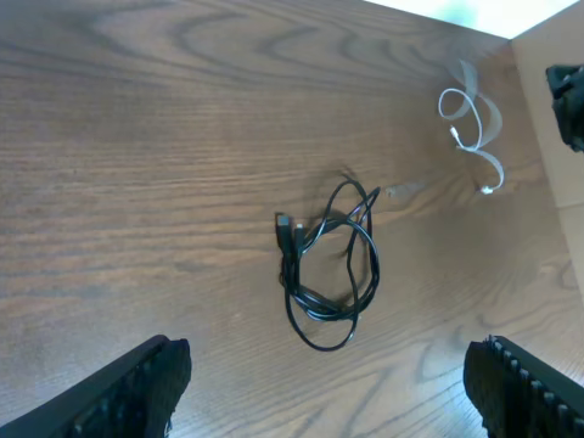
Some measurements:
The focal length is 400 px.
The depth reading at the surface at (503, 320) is 25.6 in.
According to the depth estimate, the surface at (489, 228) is 26.8 in from the camera.
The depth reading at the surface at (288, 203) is 18.3 in.
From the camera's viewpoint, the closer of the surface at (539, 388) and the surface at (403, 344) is the surface at (539, 388).
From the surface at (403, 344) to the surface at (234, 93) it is 15.1 in.
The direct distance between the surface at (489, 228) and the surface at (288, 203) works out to 16.6 in.
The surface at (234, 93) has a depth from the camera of 17.9 in.
